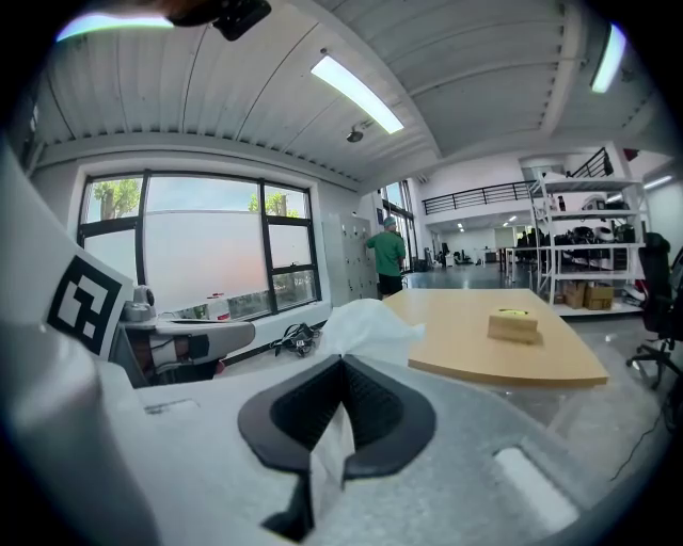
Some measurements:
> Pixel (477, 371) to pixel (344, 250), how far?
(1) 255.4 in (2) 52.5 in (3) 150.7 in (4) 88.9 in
4
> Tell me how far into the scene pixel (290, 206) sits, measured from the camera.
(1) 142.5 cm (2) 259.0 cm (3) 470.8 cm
2
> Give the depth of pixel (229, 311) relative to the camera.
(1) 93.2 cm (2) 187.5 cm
2
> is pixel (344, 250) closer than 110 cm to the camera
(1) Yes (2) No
2
